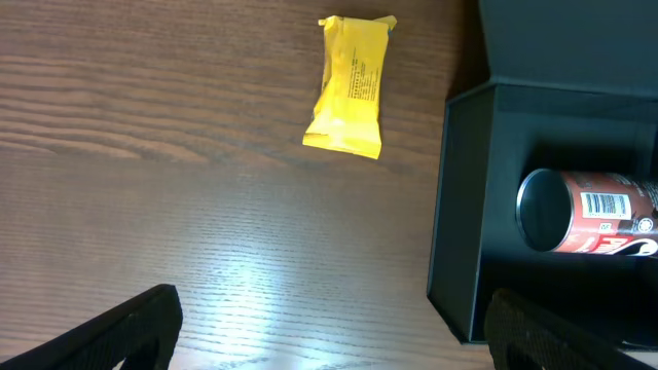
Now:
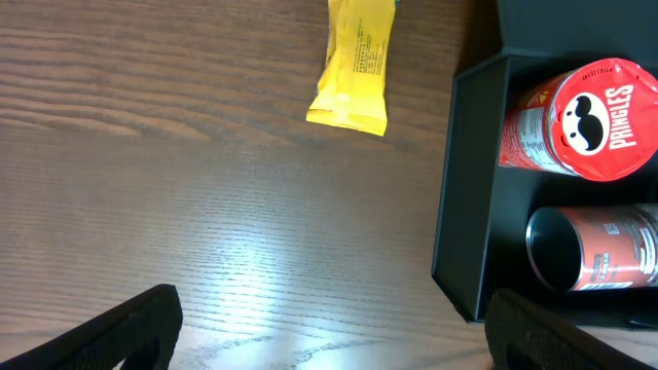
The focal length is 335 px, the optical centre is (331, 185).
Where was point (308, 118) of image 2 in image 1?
[305, 142]
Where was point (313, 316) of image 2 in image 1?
[309, 337]
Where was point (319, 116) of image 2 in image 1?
[315, 140]
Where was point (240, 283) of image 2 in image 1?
[236, 304]
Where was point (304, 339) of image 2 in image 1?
[301, 361]
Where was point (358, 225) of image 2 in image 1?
[354, 246]
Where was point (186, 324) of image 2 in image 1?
[182, 345]
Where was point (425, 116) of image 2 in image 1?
[418, 139]
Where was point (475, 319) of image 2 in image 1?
[469, 340]
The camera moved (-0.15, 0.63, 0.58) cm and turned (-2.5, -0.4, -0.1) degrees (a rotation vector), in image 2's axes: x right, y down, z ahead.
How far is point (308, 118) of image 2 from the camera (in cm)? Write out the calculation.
In image 1: (305, 142)
Lens distortion: small
Corrected for the turn = (305, 142) rotated by (2.5, 0.4, 0.1) degrees = (307, 127)
Shift in y = 127 - 118 = 9 px, too small to triangulate
Estimated depth ≈ 27.2 cm
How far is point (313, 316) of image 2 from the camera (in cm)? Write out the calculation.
In image 1: (309, 337)
Lens distortion: small
Corrected for the turn = (309, 337) rotated by (2.5, 0.4, 0.1) degrees = (311, 320)
Shift in y = 320 - 316 = 4 px, too small to triangulate
Estimated depth ≈ 31.3 cm
